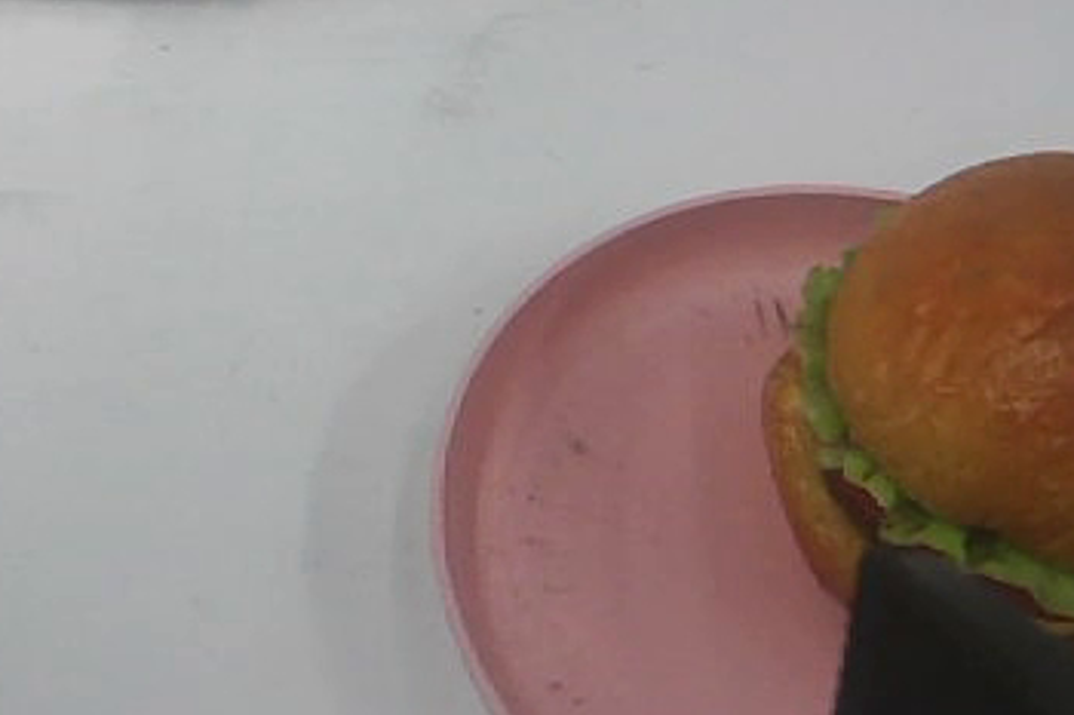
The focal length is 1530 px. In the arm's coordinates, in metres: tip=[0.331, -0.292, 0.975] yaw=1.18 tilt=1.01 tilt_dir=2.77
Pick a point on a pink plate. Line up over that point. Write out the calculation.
Pink plate: at (642, 578)
Where the gripper would land: below the picture
Error right in the picture ≈ 0.060 m
Error up in the picture ≈ 0.122 m
Picture right, in the arm's axes = (cos(yaw), sin(yaw)) = (cos(1.18), sin(1.18)) = (0.381, 0.925)
Picture up, in the arm's axes = (-sin(yaw), cos(yaw)) = (-0.925, 0.381)
Move = error right * picture right + error up * picture up = 0.060 * (0.381, 0.925) + 0.122 * (-0.925, 0.381) = (-0.090, 0.102) m
Goal = tip + move = (0.331, -0.292) + (-0.090, 0.102) = (0.241, -0.190) m
Distance to move = sqrt((-0.090)^2 + 0.102^2) = 0.136 m
Already lined up (within 0.02 m)? 0.136 >= 0.02, so no
